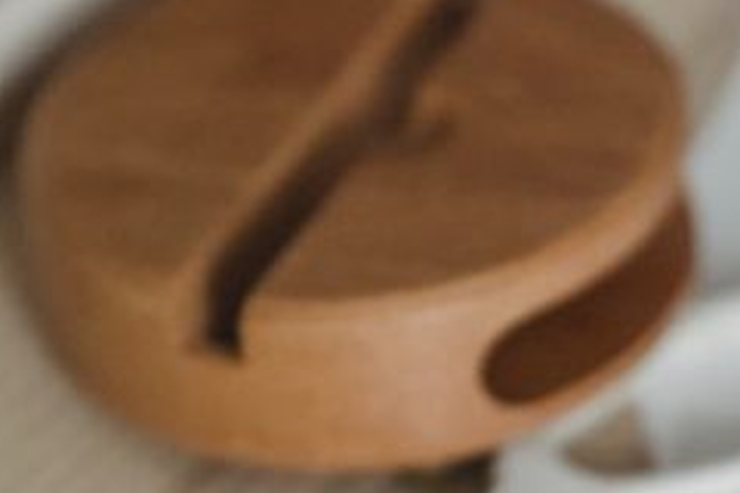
Say the depth of the wooden lid with slot. ~651 mm.
